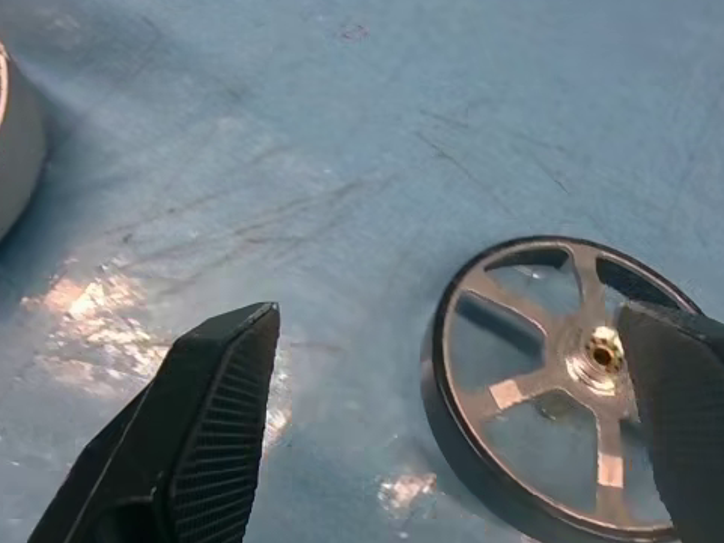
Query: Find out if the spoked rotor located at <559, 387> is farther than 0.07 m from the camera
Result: Yes
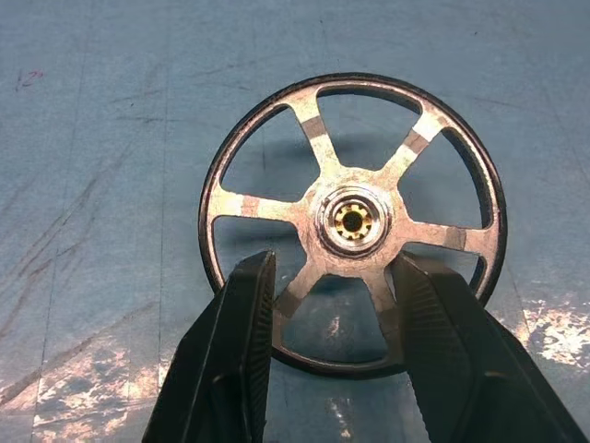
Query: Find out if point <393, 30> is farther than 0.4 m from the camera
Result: No
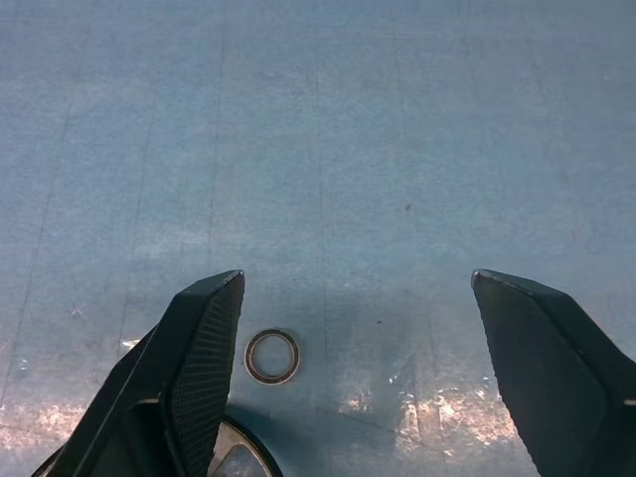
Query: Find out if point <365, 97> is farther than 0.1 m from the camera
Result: Yes
